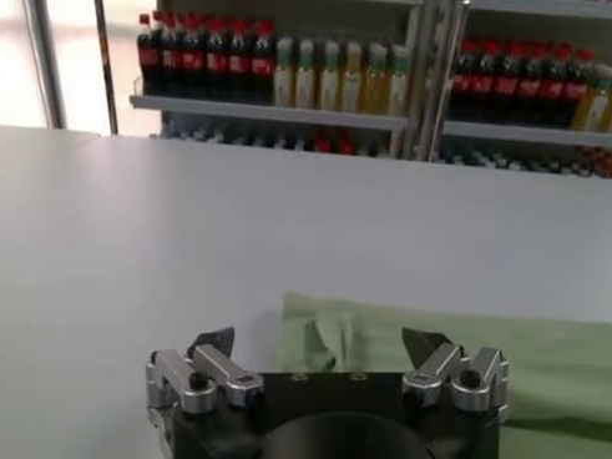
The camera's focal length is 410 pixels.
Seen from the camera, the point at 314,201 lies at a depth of forty-eight centimetres.
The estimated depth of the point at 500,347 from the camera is twenty-eight centimetres.
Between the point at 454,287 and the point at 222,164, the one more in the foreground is the point at 454,287.
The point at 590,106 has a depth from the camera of one hundred twenty-nine centimetres.
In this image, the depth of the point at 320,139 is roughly one hundred forty-three centimetres.
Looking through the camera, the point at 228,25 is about one hundred thirty-one centimetres away.
